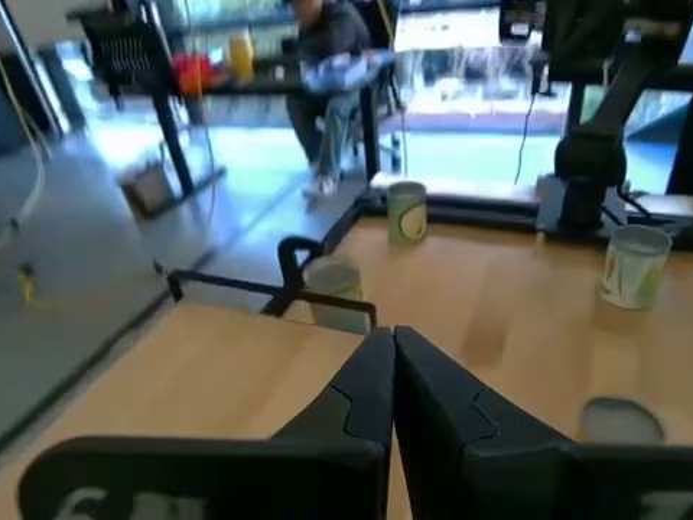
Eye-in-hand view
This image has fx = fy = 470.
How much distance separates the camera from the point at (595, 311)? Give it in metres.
0.58 metres.

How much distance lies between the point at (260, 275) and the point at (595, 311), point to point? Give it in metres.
1.92 metres.

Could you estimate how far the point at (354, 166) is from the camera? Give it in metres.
3.11 metres.

